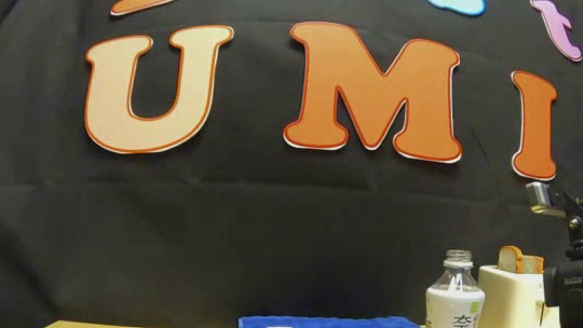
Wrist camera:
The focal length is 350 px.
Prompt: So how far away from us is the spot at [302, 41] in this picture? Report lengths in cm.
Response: It's about 69.2 centimetres away.

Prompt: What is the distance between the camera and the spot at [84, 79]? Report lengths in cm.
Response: Around 63.8 centimetres.

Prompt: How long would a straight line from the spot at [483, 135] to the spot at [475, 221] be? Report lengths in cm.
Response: Approximately 21.2 centimetres.

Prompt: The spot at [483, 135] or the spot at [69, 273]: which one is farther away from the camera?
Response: The spot at [483, 135] lies farther out.

